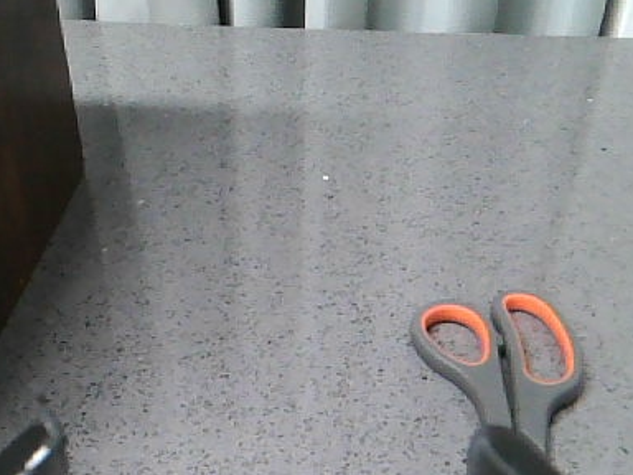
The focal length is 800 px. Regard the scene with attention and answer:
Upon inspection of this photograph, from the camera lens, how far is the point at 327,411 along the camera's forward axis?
0.361 m

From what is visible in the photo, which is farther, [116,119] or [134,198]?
[116,119]

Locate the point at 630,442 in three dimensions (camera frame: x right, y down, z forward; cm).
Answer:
(13.4, 8.8, 35.2)

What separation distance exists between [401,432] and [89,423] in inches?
5.39

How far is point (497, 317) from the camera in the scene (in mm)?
406

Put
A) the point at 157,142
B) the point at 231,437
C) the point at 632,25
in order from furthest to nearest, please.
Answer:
the point at 632,25 > the point at 157,142 > the point at 231,437

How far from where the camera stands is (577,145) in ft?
1.821

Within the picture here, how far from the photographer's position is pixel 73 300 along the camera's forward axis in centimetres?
41.4

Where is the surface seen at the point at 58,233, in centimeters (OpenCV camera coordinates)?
(-14.9, -0.2, 46.0)

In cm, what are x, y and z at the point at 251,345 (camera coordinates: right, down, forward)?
(-3.2, 5.3, 39.3)

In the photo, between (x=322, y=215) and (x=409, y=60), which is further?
(x=409, y=60)

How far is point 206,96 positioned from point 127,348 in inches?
10.62

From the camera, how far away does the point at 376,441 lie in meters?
0.349

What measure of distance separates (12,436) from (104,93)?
32.8 cm

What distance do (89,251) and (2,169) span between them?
8.3cm

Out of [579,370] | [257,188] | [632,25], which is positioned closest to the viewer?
[579,370]

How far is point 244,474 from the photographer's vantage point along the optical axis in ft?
1.088

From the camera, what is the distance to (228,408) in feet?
1.182

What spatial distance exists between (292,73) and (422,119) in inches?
4.66

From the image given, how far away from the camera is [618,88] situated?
24.61 inches

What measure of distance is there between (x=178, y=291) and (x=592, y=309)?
214 millimetres

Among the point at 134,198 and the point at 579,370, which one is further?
the point at 134,198

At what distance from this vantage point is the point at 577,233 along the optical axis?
475 millimetres
